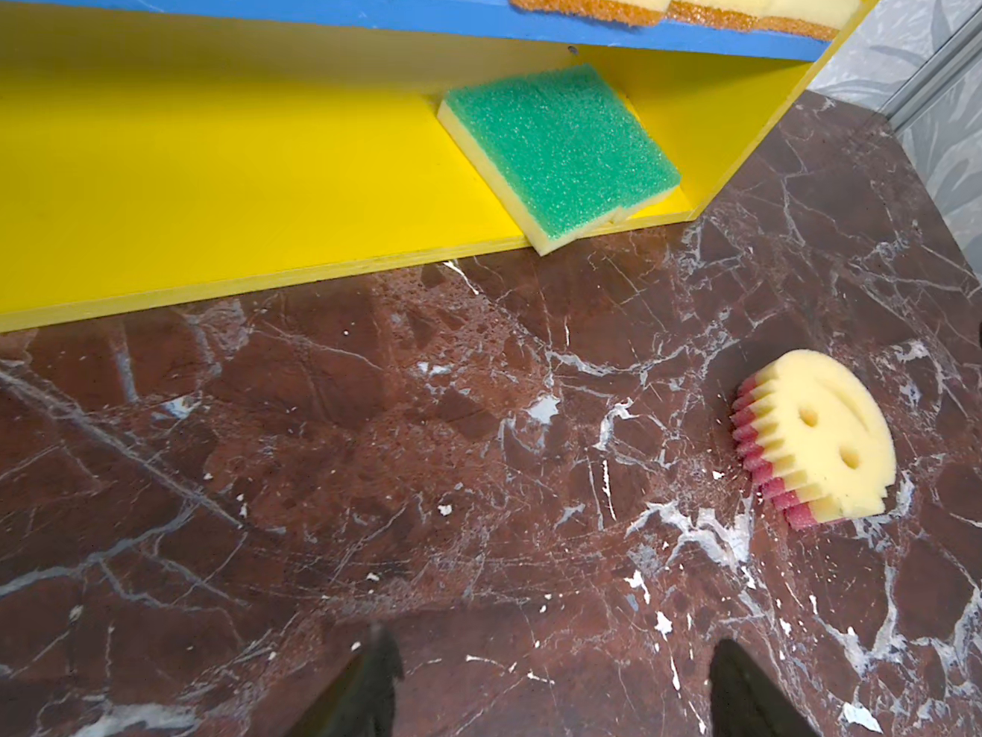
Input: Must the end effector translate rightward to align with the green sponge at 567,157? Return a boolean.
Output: True
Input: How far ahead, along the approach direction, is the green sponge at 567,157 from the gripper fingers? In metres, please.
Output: About 0.302 m
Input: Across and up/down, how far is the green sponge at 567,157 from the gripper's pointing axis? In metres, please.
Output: 0.015 m to the right and 0.064 m up
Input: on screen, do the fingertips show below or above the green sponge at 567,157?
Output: Below
